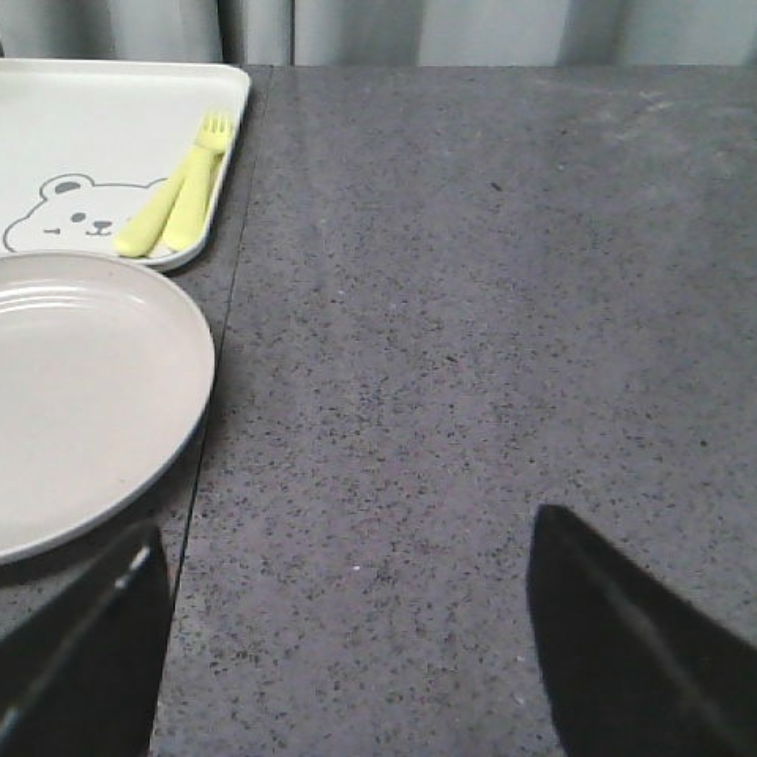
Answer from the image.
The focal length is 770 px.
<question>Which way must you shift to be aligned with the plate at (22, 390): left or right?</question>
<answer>Left</answer>
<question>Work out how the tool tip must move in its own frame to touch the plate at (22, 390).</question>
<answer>Left 16.5 cm, then down 8.0 cm, then forward 26.1 cm</answer>
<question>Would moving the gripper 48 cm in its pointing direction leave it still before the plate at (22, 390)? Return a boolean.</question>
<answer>False</answer>
